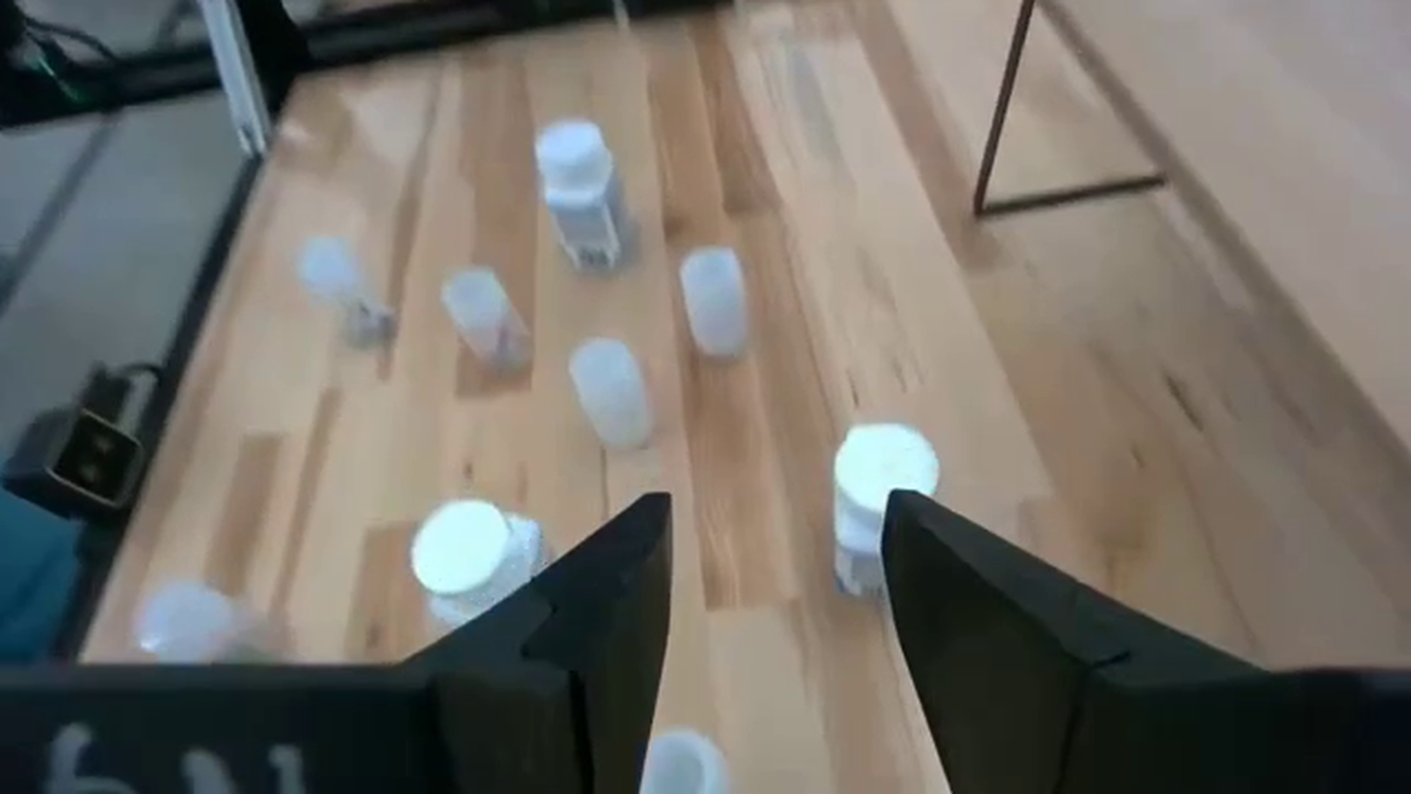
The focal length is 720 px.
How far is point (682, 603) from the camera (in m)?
0.34
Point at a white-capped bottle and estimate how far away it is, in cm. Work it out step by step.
Pixel: (580, 184)
Edges: (564, 120), (602, 270)
Apparent span = sqrt((602 - 564)^2 + (270 - 120)^2) = 155 px
Actual span ≈ 9.2 cm
Depth = focal length * actual span / apparent span = 720 * 9.2 / 155 = 42.7 cm
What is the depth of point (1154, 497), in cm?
33.6
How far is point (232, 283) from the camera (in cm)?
50.6
